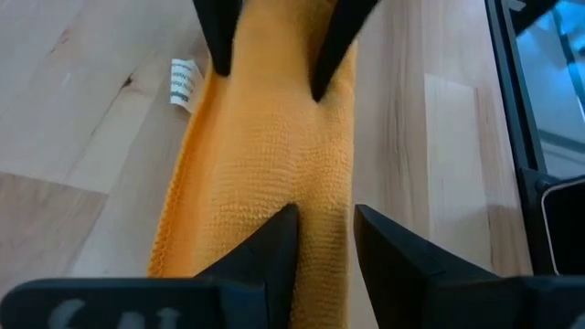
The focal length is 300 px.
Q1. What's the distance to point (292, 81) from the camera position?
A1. The camera is 0.125 metres from point (292, 81).

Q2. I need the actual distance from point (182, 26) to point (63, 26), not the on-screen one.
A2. roughly 0.043 metres

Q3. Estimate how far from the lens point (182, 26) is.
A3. Point (182, 26) sits about 0.123 metres away.

